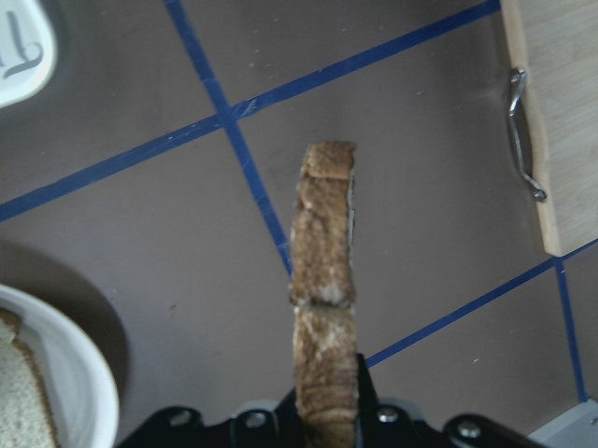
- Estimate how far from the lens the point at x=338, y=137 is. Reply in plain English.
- Measured from the camera, the point at x=338, y=137 is 31.9 centimeters away.
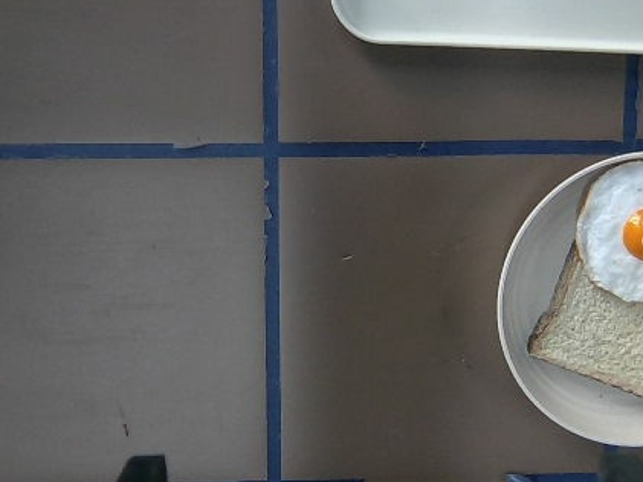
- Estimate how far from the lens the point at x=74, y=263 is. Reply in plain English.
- Measured from the camera, the point at x=74, y=263 is 47.6 centimeters away.
